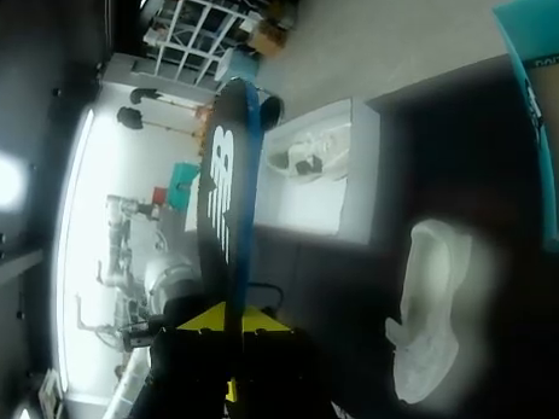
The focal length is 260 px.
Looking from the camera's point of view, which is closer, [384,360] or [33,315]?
[384,360]

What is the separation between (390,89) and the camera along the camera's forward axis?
1379 mm

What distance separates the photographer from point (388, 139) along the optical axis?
503 millimetres

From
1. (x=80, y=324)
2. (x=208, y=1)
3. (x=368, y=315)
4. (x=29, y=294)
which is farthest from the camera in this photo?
(x=29, y=294)

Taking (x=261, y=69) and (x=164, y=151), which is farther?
(x=164, y=151)

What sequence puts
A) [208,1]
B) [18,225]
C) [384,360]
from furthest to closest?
1. [18,225]
2. [208,1]
3. [384,360]

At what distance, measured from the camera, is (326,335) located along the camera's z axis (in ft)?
1.768

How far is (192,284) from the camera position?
277 mm

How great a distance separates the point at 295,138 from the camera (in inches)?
25.28

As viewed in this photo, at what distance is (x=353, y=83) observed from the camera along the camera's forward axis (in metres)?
1.674

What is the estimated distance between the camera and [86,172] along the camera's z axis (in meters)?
3.460

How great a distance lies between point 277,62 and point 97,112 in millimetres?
3321

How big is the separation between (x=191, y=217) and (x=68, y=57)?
4175 millimetres

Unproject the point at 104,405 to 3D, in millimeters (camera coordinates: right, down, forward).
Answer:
(-3633, 4462, 3386)

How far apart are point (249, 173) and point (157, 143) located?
4621 mm

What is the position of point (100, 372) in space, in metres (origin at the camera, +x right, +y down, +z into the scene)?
(-3.474, 3.418, 3.456)

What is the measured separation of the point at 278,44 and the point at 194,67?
2248mm

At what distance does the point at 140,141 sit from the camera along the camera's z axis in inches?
153.62

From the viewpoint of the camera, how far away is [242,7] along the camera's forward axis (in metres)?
2.402

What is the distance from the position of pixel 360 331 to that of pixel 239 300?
454 millimetres

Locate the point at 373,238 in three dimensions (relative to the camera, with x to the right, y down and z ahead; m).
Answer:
(0.195, 0.058, 0.498)

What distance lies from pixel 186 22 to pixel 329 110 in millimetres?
3793

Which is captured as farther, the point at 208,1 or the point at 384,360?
the point at 208,1
